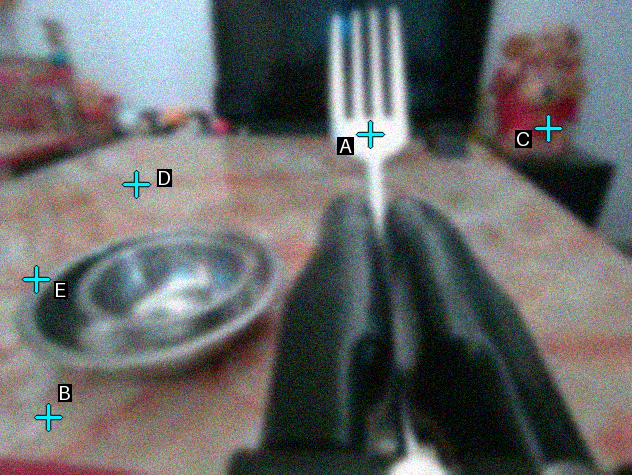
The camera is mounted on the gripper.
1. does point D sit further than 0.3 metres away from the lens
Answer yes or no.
Yes
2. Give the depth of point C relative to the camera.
1.425 metres
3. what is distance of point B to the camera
0.222 metres
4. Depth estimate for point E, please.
0.351 metres
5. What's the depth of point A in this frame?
0.118 metres
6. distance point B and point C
1.623 metres
